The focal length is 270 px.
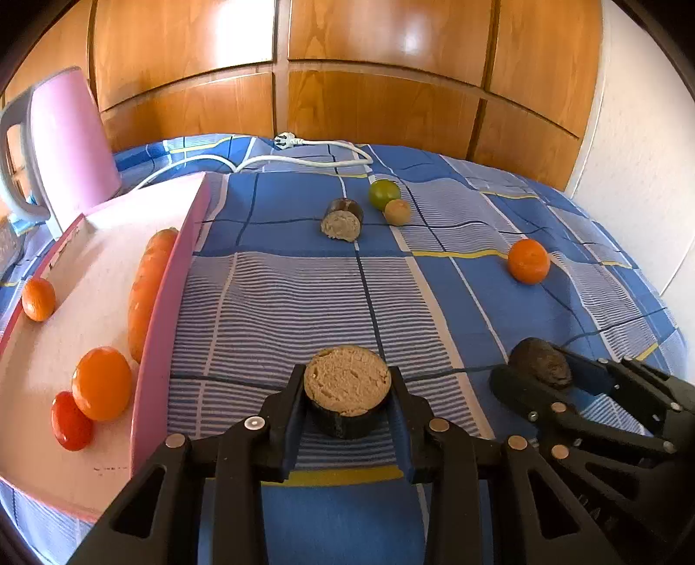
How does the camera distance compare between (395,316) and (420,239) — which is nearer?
(395,316)

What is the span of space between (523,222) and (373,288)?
0.253 m

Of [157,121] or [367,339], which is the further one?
[157,121]

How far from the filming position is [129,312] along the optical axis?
0.371ft

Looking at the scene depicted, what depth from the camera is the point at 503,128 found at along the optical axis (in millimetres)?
398

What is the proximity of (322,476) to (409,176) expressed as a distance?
0.342 metres

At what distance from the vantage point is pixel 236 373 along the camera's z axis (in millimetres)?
121

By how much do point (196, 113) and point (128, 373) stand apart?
447mm

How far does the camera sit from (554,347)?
120 mm

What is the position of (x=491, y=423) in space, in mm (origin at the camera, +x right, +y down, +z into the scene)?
(74, 61, 109)

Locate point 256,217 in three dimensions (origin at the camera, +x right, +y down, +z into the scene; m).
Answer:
(-0.079, -0.075, 0.222)

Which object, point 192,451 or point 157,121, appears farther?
point 157,121

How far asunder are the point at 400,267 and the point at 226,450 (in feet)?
0.534

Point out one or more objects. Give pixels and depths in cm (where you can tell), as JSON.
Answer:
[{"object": "red tomato", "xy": [70, 420]}, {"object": "pink-rimmed white tray", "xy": [161, 304], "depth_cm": 11.0}, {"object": "loose orange tangerine", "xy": [529, 261], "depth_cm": 17.9}, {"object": "long orange carrot", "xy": [148, 287], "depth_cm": 12.2}, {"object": "blue checked bedspread", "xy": [269, 304], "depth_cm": 15.5}, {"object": "small tan round fruit", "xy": [396, 212], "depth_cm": 22.4}]

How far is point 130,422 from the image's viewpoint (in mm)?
87

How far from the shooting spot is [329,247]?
201 millimetres

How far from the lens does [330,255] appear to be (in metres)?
0.194

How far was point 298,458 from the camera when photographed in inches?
3.76
